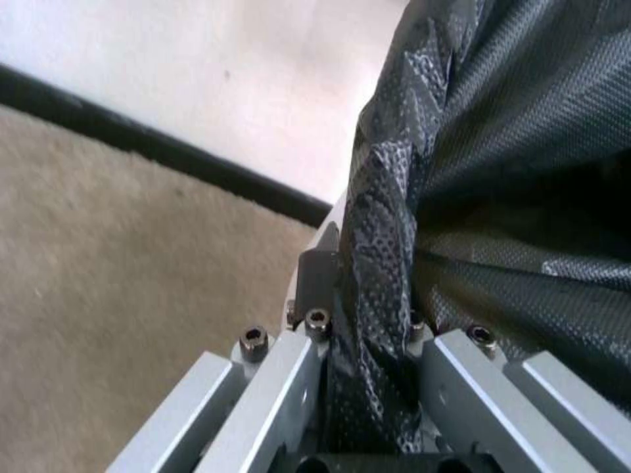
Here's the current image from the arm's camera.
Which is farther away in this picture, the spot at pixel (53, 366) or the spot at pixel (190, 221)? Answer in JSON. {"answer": "spot at pixel (190, 221)"}
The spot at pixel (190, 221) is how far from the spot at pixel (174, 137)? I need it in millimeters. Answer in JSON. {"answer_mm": 98}
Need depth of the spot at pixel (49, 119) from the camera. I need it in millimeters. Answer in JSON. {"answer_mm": 457}
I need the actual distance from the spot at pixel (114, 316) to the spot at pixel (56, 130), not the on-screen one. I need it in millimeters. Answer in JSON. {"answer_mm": 232}
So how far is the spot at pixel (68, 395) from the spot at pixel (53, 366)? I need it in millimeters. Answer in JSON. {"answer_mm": 31}
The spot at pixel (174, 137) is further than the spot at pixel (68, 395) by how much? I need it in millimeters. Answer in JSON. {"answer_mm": 131}
